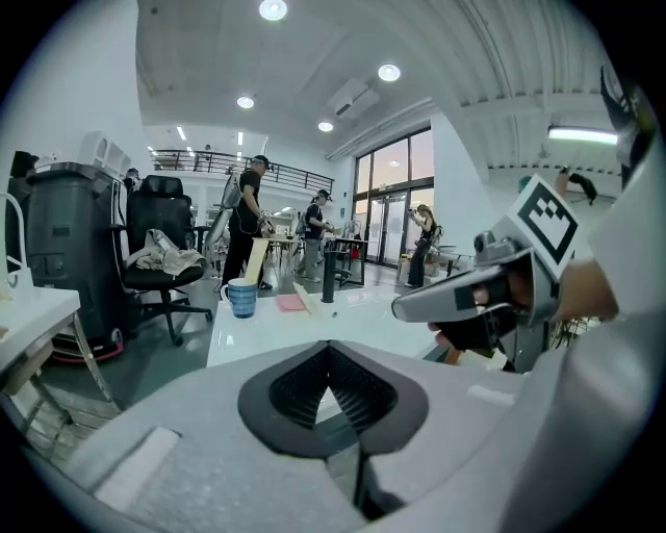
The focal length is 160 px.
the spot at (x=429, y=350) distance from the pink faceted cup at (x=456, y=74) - Pink faceted cup not found
the spot at (x=314, y=141) depth from viewpoint - 5.45 m
distance from camera to the spot at (x=402, y=281) - 3.15 m
the cup distance to camera - 0.35 m
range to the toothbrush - Not in frame
